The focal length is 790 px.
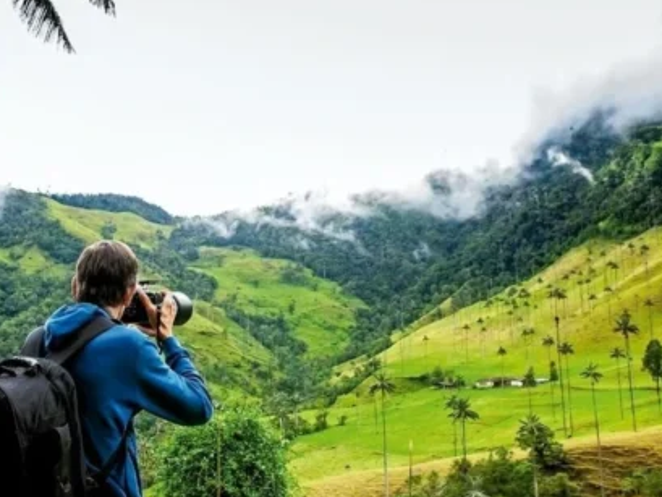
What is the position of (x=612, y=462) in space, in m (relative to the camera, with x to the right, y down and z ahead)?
(22.22, 16.96, 65.62)

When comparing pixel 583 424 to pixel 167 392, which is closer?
pixel 167 392

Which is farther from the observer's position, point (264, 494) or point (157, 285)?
point (264, 494)

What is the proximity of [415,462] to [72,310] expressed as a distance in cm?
7829

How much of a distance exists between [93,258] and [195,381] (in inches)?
23.9

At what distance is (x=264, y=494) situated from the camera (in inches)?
1121

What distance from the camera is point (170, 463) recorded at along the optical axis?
28.1 meters

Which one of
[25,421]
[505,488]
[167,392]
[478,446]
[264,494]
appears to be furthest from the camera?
[478,446]

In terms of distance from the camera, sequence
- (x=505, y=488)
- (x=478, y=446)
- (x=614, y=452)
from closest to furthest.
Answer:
1. (x=505, y=488)
2. (x=614, y=452)
3. (x=478, y=446)

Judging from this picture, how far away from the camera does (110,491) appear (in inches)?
108

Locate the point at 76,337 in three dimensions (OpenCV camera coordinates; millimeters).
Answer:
(-906, 319, 2748)

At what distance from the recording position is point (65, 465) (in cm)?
248

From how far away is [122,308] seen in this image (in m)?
2.96

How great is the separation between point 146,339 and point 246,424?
26808mm

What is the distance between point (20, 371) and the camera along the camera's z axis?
8.14 feet

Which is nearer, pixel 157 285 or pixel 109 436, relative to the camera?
pixel 109 436

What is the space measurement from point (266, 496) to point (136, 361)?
89.2ft

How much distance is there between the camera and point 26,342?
2.86m

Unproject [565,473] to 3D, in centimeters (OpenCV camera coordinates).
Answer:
(1765, 1705, 6231)

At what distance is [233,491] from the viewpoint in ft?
91.0

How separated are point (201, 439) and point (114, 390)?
2632 cm

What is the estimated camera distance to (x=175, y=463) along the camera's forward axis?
2790 centimetres

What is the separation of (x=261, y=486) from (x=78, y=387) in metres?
27.0
